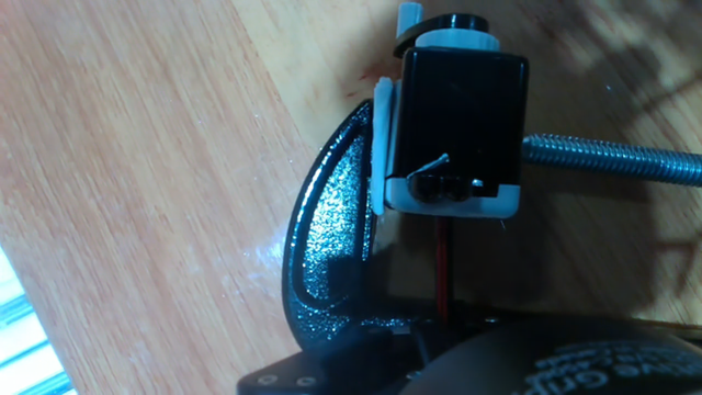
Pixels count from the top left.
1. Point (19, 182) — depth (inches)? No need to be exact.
about 10 in
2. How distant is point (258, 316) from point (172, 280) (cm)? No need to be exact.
about 5 cm
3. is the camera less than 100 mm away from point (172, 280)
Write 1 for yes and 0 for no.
0
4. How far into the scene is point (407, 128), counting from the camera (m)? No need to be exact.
about 0.17 m
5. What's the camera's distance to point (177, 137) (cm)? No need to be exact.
about 25 cm
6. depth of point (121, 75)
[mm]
about 253 mm
